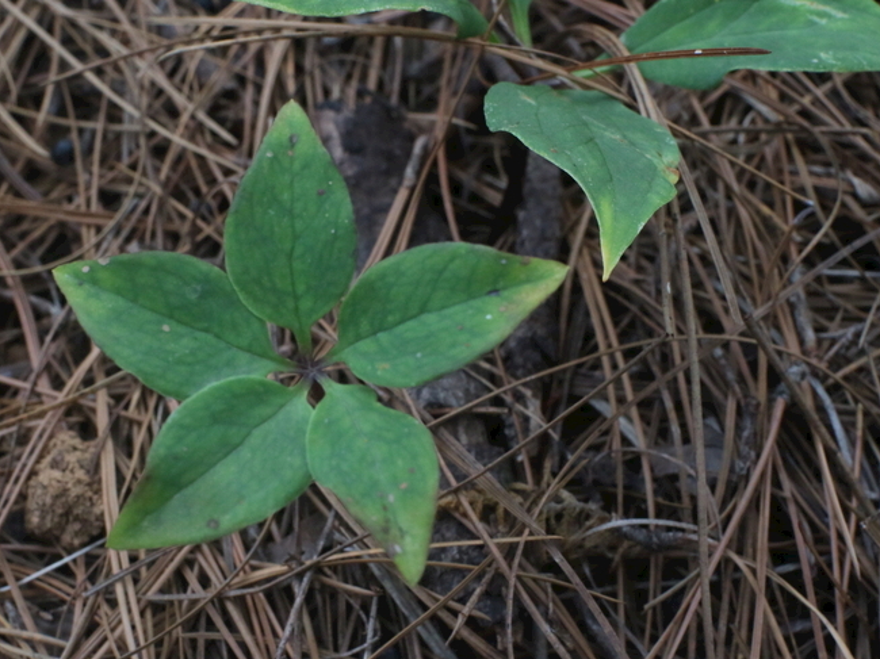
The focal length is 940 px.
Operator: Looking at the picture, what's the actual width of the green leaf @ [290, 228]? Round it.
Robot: 1 inch
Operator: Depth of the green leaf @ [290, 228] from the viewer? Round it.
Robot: 7 inches
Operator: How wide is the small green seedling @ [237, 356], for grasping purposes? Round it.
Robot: 4 inches
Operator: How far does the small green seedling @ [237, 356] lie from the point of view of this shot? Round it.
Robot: 7 inches
